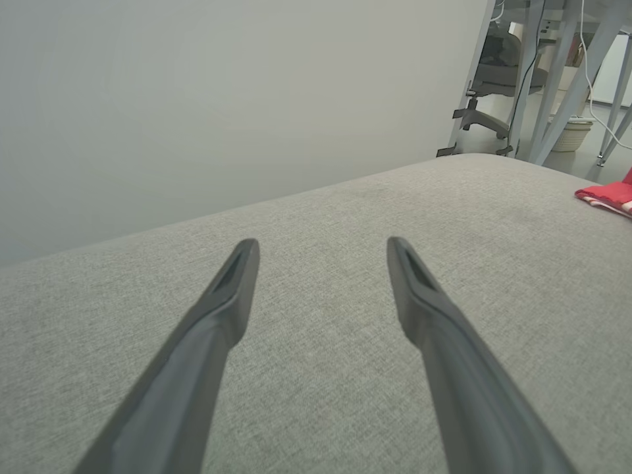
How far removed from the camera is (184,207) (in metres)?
0.443

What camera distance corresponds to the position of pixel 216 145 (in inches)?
17.02

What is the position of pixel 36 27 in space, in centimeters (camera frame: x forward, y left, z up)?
(26.6, 25.2, 18.9)

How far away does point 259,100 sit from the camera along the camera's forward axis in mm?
443

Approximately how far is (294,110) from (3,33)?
33.7 centimetres

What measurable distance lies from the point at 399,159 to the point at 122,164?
1.862ft

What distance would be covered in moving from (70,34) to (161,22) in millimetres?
89

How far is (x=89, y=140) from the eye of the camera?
33.4 centimetres

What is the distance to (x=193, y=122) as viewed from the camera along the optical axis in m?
0.397

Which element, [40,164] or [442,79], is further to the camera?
[442,79]

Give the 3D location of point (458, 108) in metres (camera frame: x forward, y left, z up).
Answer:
(0.815, -0.366, 0.329)

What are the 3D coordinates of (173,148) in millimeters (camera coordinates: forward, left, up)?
(396, 179, 112)

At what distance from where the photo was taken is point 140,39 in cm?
32.1

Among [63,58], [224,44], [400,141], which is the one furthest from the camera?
[400,141]

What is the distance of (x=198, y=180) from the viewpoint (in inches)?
17.30

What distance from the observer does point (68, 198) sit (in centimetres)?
34.7

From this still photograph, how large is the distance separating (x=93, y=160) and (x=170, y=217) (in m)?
0.117

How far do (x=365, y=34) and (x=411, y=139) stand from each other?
11.03 inches

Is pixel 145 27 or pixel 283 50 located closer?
pixel 145 27

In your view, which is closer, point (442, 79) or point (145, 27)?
point (145, 27)

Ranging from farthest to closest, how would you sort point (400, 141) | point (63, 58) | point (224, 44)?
point (400, 141), point (224, 44), point (63, 58)

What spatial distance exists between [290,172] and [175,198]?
0.194 m

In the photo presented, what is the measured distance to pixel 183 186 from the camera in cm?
42.9
